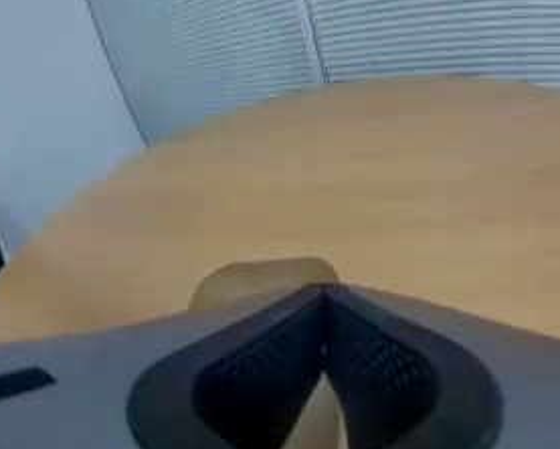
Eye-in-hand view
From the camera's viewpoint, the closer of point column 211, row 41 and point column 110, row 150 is point column 211, row 41.
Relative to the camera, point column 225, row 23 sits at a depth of 85 centimetres.
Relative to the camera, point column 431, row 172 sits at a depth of 34 centimetres.
